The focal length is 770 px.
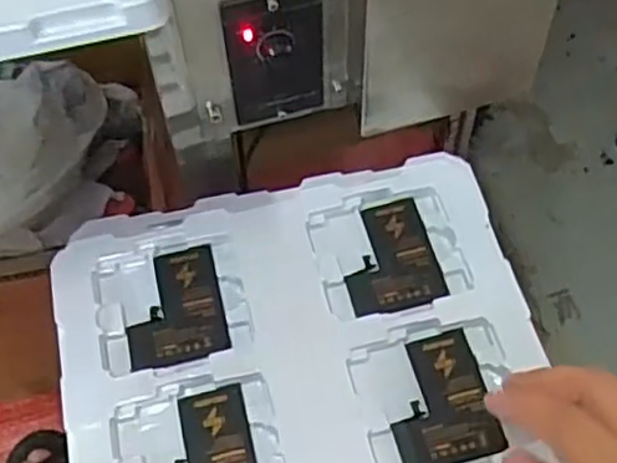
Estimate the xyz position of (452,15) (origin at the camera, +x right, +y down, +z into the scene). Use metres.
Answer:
(0.111, -0.167, 0.600)

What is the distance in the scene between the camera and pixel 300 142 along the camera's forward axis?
106.8cm

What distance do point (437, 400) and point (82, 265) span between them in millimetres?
234

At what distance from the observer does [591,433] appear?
298mm

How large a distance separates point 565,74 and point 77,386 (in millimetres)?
1134

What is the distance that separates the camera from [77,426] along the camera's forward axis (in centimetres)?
42.9

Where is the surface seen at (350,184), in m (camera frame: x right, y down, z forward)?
(0.028, -0.031, 0.518)

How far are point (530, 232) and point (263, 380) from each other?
2.671 ft

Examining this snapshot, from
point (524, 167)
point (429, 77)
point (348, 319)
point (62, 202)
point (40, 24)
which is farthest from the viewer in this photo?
point (524, 167)

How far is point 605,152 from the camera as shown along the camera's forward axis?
1239 mm

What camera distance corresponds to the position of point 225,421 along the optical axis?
438 millimetres

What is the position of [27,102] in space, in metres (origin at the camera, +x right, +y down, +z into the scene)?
(-0.291, -0.133, 0.807)

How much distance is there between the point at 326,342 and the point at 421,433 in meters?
0.076

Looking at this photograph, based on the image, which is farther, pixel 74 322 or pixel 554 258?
pixel 554 258

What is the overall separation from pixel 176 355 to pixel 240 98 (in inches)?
6.48

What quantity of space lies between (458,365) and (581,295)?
2.305ft

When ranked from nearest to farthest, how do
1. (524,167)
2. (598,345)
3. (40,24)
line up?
1. (40,24)
2. (598,345)
3. (524,167)

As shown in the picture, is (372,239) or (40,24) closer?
(40,24)

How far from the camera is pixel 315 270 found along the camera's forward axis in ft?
1.583

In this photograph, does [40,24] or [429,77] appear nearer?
[40,24]

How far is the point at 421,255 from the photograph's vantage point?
0.492 m

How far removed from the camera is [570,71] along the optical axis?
1.348 m

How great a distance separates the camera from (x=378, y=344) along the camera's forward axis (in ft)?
1.499
